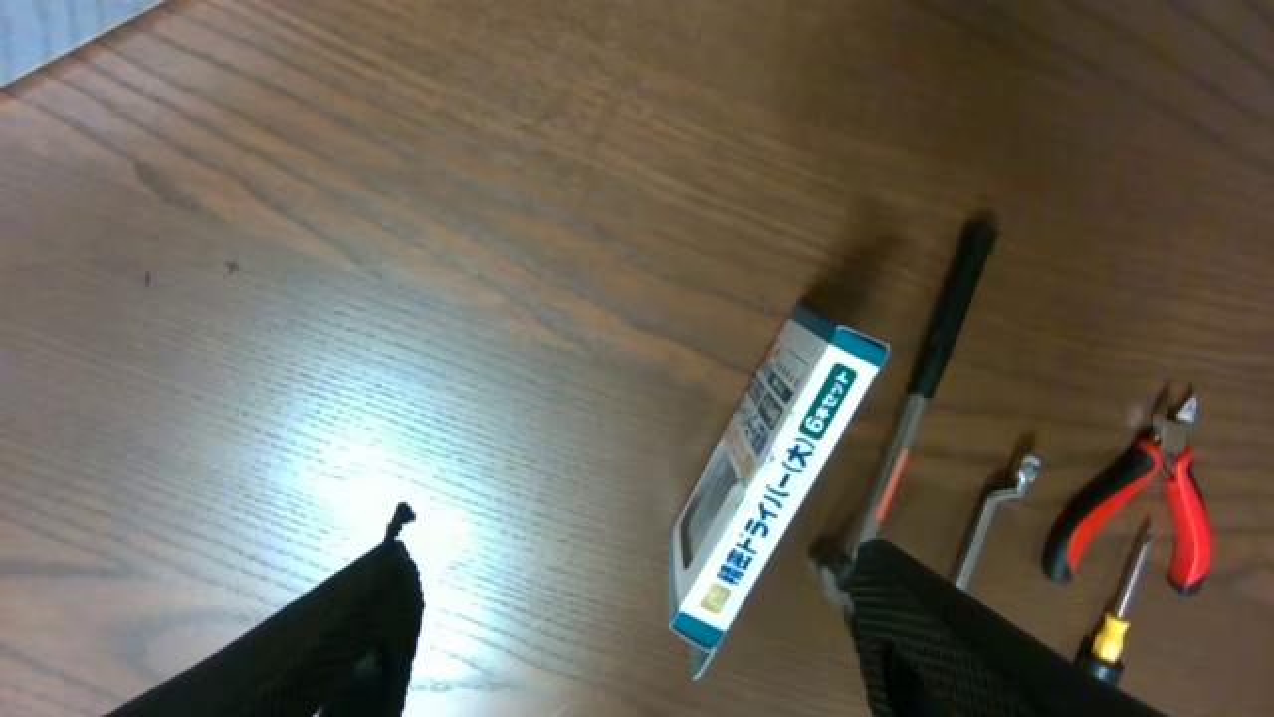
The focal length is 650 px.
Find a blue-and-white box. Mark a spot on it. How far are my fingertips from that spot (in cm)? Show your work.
Where the fingertips would meet: pixel (629, 593), depth: about 9.5 cm
Blue-and-white box: pixel (825, 361), depth: about 22.6 cm
Forward = object depth - fingertip depth = 22.6 - 9.5 = 13.1 cm
Right of the fingertips: about 6.8 cm
Down from the fingertips: about -3.3 cm
Straight-line distance = sqrt(forward^2 + right^2 + down^2) = sqrt(13.1^2 + 6.8^2 + (-3.3)^2) = 15.1 cm
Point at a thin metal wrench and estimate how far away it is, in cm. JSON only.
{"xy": [1028, 465], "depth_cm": 30.9}
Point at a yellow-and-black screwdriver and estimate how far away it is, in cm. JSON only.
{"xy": [1107, 646], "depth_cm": 33.2}
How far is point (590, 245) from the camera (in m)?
0.290
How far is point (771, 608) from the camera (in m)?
0.334
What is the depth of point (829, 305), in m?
0.299
